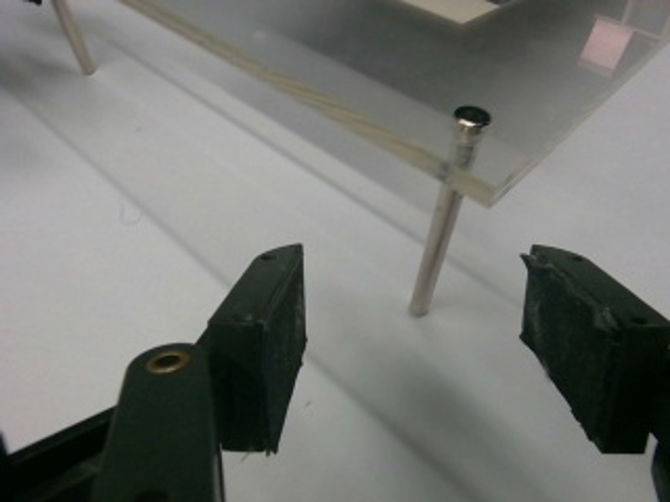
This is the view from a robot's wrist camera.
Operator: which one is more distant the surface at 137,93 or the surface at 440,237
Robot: the surface at 137,93
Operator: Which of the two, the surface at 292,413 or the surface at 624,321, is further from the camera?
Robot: the surface at 292,413
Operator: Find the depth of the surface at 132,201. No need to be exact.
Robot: approx. 7 in
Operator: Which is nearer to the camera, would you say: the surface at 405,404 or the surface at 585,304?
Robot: the surface at 585,304
